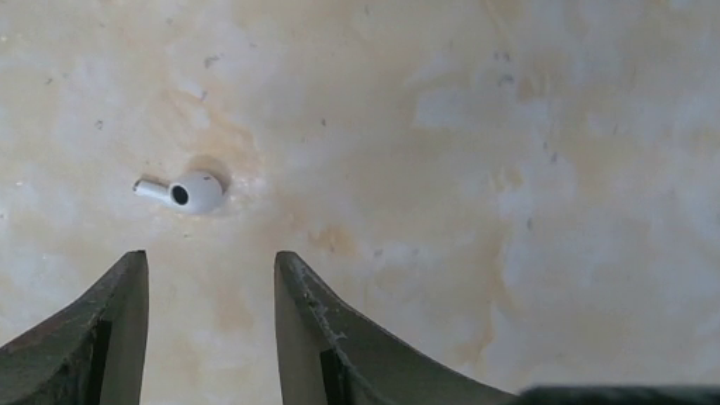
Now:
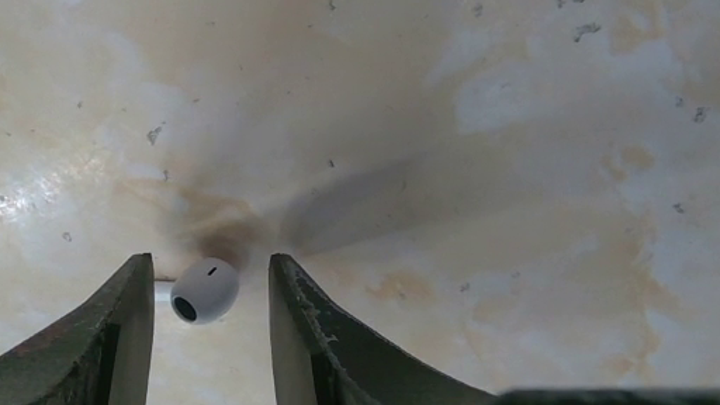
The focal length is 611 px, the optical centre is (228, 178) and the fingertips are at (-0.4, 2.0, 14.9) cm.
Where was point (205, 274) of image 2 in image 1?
[201, 178]
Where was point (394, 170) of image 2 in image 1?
[362, 140]
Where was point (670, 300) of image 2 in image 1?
[507, 299]
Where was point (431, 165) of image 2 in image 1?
[387, 143]
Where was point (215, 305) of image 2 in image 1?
[205, 201]
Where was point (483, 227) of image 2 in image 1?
[405, 204]
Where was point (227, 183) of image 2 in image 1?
[245, 115]
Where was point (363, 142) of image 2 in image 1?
[350, 112]
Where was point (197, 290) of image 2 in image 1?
[193, 185]
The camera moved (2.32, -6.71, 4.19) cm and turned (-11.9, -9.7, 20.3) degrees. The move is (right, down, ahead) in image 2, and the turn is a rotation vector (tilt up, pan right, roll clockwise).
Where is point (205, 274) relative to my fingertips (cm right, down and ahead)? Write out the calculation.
Same point in image 1: (201, 178)
Lens distortion: small
Corrected for the turn = (201, 178) rotated by (11.9, 9.7, -20.3) degrees = (282, 42)
Parallax in y = 42 - 274 = -232 px
Pixels from centre = 42 - 178 = -136 px
Depth = (focal length · move down - pixels from centre · move ahead) / parallax = (611 · (-6.71) - (-136) · 4.19) / (-232) = (-4099.81 - (-569.84)) / (-232) = -3529.97 / (-232) = 15.2 cm
Right of the camera = (x - centre x) · depth / focal length = (205 - 228) · 15.2 / 611 = -0.6 cm
Down from the camera = (y - centre y) · depth / focal length = (274 - 178) · 15.2 / 611 = 2.4 cm
Offset = (right, down, depth) - fingertips = (-0.6, 2.4, 15.2) - (-0.4, 2.0, 14.9) = (-0.2, 0.4, 0.3) cm
Would closing now pinch that exact spot? yes
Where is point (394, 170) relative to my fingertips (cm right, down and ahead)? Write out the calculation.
Same point in image 1: (362, 140)
Lens distortion: small
Corrected for the turn = (362, 140) rotated by (11.9, 9.7, -20.3) degrees = (435, -63)
Parallax in y = -63 - 170 = -233 px
Pixels from centre = -63 - 178 = -241 px
Depth = (focal length · move down - pixels from centre · move ahead) / parallax = (611 · (-6.71) - (-241) · 4.19) / (-233) = (-4099.81 - (-1009.79)) / (-233) = -3090.02 / (-233) = 13.3 cm
Right of the camera = (x - centre x) · depth / focal length = (394 - 228) · 13.3 / 611 = 3.6 cm
Down from the camera = (y - centre y) · depth / focal length = (170 - 178) · 13.3 / 611 = -0.2 cm
Offset = (right, down, depth) - fingertips = (3.6, -0.2, 13.3) - (-0.4, 2.0, 14.9) = (4.0, -2.2, -1.6) cm
Would closing now pinch that exact spot? no
